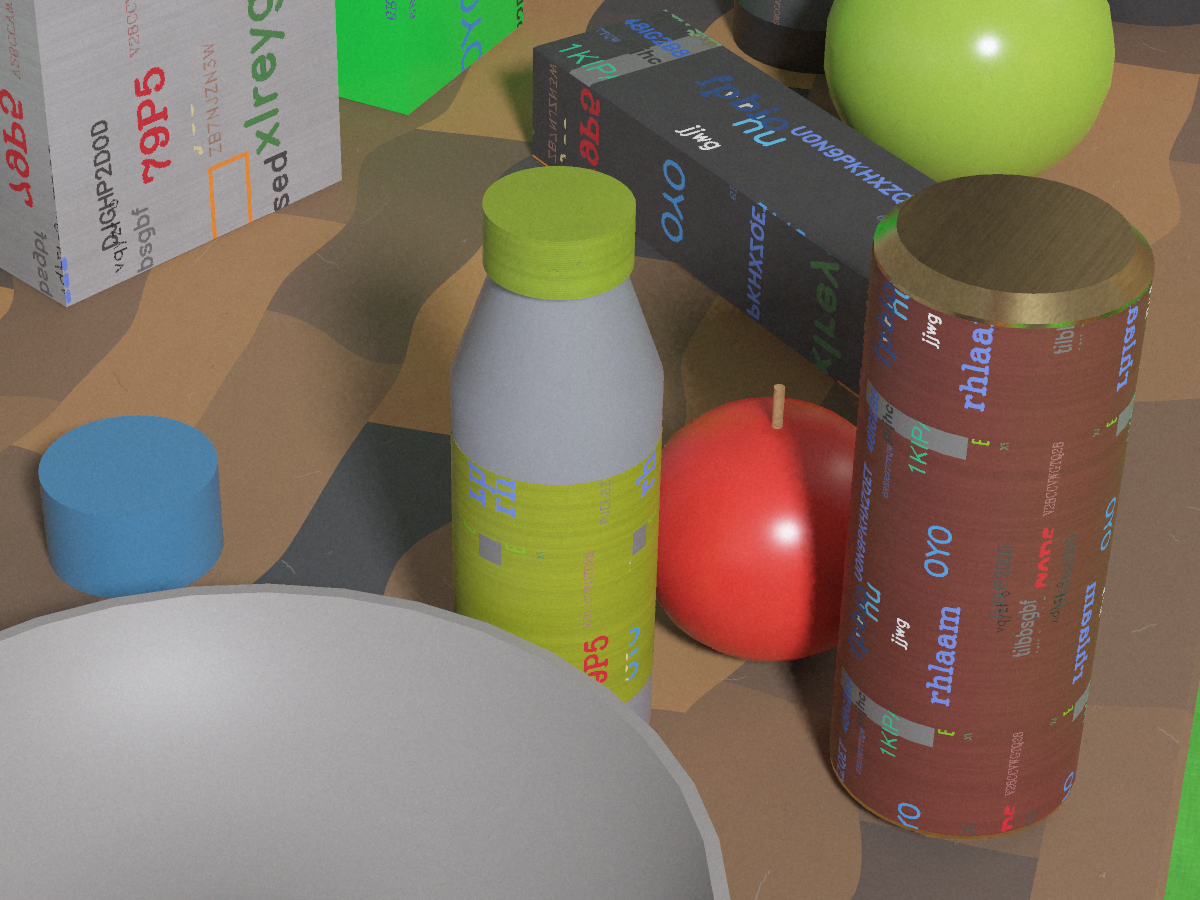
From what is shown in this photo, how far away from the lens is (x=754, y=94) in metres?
0.773

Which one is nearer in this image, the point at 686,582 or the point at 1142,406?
the point at 686,582

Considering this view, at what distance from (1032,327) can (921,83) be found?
27.3 cm

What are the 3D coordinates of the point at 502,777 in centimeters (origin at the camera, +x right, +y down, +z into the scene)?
(-2.0, 6.7, 55.7)

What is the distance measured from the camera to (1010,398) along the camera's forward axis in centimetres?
50.7

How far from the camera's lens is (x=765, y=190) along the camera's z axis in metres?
0.727

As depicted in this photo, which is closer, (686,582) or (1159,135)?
(686,582)

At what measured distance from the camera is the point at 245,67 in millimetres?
754

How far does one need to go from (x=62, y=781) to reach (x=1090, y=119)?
371 millimetres

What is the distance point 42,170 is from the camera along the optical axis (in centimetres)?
72.1

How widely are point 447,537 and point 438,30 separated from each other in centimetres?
23.4

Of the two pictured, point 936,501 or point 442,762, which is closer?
point 936,501

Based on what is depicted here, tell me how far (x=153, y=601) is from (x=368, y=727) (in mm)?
52

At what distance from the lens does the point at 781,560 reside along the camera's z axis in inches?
23.14

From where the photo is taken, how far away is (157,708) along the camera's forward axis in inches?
22.44

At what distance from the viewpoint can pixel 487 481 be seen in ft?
1.809

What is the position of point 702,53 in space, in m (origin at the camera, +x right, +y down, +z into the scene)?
(0.030, -0.115, 0.794)
